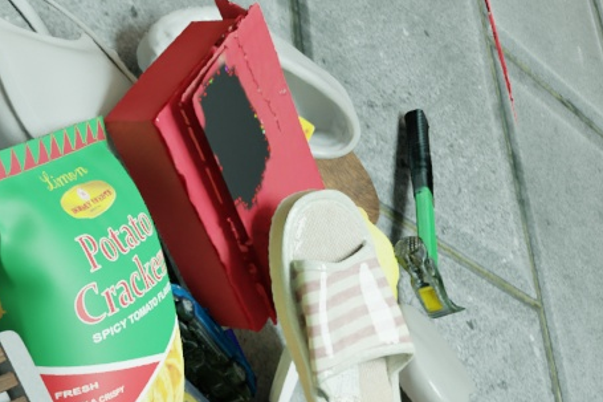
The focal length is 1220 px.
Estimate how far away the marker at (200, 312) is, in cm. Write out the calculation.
Edges: (165, 262), (246, 364)
Physical span across the line of sight ≈ 10.7 cm
Span in the image = √((246 - 165)² + (364 - 262)²) = 130 px
Depth = focal length · physical span / span in the image = 1220 · 10.7 / 130 = 100.4 cm
